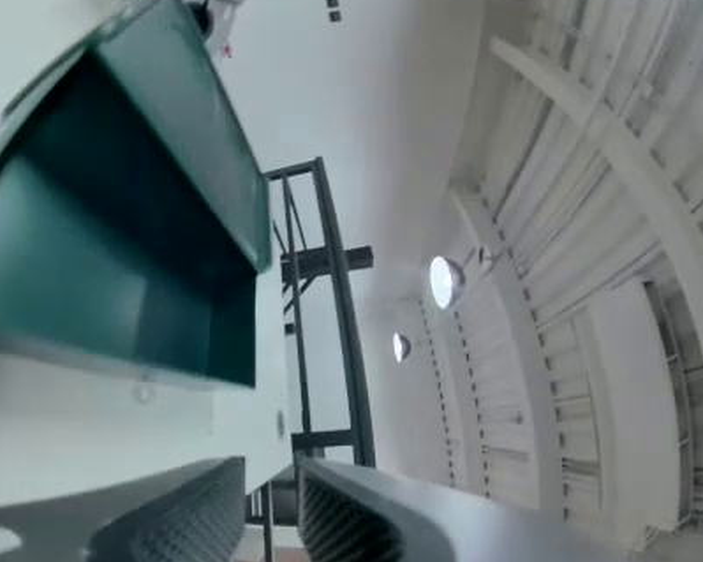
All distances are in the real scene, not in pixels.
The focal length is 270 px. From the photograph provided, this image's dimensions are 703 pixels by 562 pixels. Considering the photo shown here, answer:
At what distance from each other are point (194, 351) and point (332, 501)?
199 mm

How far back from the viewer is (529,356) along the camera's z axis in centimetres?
239.4

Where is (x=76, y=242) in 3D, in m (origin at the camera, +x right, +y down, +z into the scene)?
(-0.161, -0.034, 0.109)

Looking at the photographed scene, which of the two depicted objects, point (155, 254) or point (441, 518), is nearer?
point (441, 518)

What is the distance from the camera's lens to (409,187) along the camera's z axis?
333.6 cm

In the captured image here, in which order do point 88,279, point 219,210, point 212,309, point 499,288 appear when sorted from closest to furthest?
1. point 88,279
2. point 219,210
3. point 212,309
4. point 499,288

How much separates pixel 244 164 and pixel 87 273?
0.607 ft

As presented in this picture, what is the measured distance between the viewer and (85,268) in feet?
0.373

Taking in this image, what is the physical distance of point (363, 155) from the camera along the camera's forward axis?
2.884 meters

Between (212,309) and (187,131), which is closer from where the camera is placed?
(187,131)

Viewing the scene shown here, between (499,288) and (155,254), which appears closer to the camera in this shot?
(155,254)

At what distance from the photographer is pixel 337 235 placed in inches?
49.65

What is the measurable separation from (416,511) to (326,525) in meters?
0.038

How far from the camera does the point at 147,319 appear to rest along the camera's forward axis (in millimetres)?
161

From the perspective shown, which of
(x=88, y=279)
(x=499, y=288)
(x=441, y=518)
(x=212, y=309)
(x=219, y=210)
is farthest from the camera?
(x=499, y=288)

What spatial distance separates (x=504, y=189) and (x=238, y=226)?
342.3cm

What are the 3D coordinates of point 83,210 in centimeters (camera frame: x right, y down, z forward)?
(-16.4, -5.6, 11.8)

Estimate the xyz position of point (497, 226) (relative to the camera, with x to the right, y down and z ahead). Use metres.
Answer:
(1.727, -0.675, 3.163)

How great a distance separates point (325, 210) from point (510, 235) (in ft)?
8.179

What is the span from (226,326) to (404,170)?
3.261 metres

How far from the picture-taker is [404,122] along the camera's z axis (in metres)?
2.681

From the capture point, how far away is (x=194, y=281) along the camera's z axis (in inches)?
9.13

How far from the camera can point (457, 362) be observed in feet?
12.444
